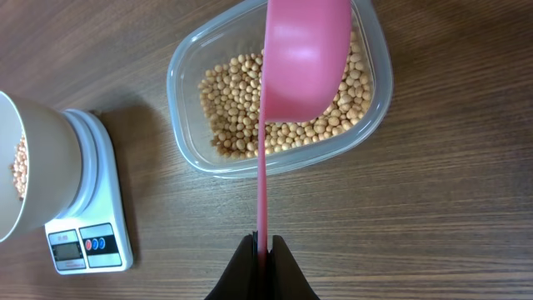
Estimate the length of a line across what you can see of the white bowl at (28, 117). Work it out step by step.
Real size ≈ 13.2 cm
Edge pixels: (40, 105), (40, 226)
Size in pixels = 226 - 105 = 121 px
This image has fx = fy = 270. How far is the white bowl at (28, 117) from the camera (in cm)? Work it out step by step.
Distance from the camera = focal length * real size / size in pixels = 270 * 13.2 / 121 = 29.5 cm
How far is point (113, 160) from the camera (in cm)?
34.1
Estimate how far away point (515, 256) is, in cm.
18.2
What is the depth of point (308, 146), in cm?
17.6
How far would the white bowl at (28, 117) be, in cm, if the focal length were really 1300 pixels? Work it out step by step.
Distance from the camera = focal length * real size / size in pixels = 1300 * 13.2 / 121 = 141.8 cm
